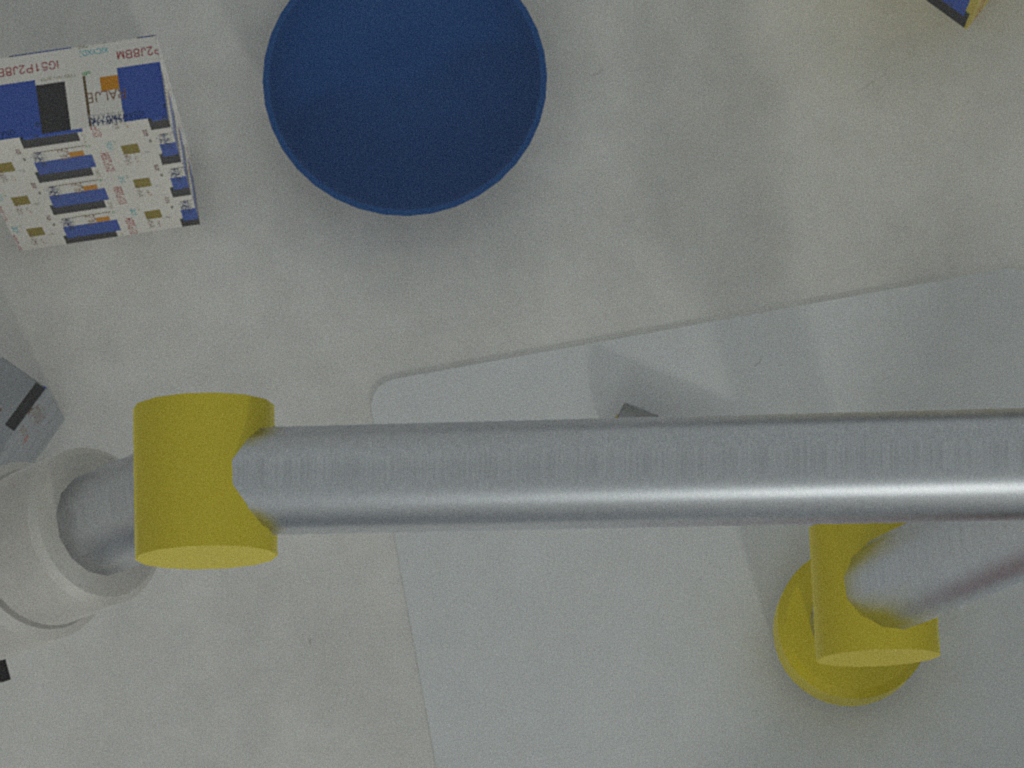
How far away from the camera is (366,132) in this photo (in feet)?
5.830

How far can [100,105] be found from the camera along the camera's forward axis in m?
1.594

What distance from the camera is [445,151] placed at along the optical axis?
5.824ft

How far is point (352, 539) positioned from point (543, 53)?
249 mm

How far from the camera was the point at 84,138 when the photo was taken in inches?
63.15

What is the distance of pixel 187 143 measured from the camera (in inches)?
69.53

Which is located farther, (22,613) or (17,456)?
(17,456)

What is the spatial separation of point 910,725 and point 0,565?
0.479 metres

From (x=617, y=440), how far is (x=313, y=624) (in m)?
0.404

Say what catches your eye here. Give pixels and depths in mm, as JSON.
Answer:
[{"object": "bowl", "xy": [404, 97], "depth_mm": 1781}]

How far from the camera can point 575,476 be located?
1.358 m

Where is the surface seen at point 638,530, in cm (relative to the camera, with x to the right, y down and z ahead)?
(6.0, 6.9, 173.8)

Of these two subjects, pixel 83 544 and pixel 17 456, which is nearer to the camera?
pixel 83 544

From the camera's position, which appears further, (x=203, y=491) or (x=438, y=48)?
(x=438, y=48)

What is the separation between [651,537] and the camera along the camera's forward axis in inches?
68.40

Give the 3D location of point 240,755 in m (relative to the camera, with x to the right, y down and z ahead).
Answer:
(-0.127, 0.174, 1.716)

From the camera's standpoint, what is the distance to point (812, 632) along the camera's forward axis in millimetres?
1693

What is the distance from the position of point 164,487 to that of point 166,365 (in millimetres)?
374
